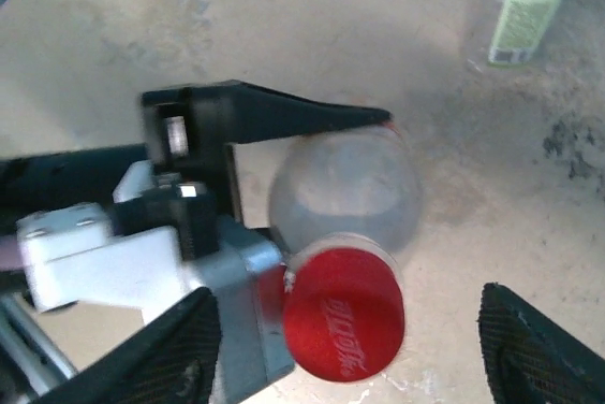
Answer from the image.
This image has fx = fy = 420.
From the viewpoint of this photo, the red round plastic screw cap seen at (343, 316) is 3.8 inches away.
